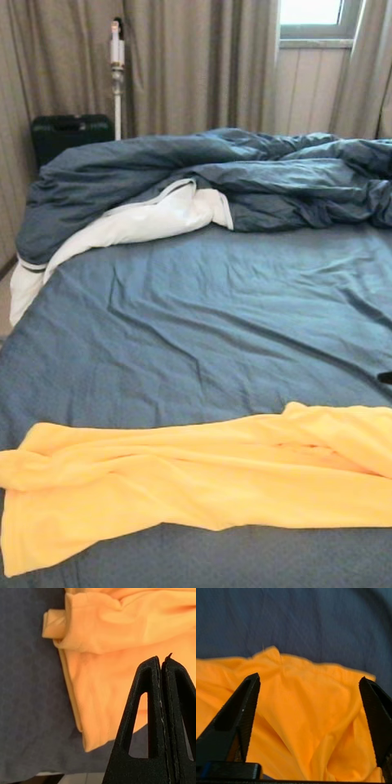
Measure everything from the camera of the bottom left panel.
1. Which of the surface at (x=67, y=708) and the surface at (x=53, y=624) is at the front, depth-wise?
The surface at (x=53, y=624)
2. From where this photo was taken, how far away is the surface at (x=37, y=616)? Report lengths in m.
0.234 meters
3. Taking depth into account, what's the distance between the surface at (x=113, y=712) and the surface at (x=117, y=608)? Report lengths in m.
0.087 meters
4. Could you estimate how far the surface at (x=151, y=648) is from the camera? Report lengths in m.
0.263 meters
5. Distance, the surface at (x=37, y=616) to the surface at (x=67, y=708)? Report lengths in m.
0.078 meters
6. What's the camera depth reading for the surface at (x=117, y=608)? Report lengths in m.
0.236 meters
